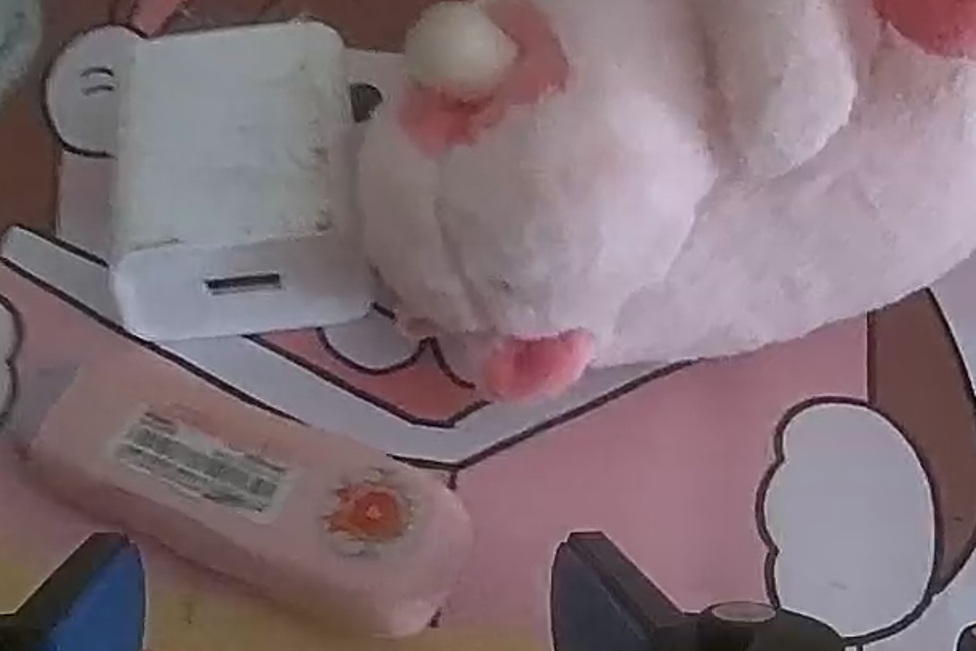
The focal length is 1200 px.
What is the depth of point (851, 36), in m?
0.152
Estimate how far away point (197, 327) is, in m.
0.207
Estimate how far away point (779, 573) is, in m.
0.177
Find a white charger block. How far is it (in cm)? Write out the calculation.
Pixel: (233, 151)
Edges: (218, 31), (248, 333)
Span in the image = sqrt((248 - 218)^2 + (333 - 31)^2) = 303 px
Physical span: about 5.5 cm
Depth = focal length * physical span / span in the image = 1200 * 5.5 / 303 = 21.8 cm
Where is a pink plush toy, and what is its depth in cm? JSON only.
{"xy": [749, 122], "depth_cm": 15.4}
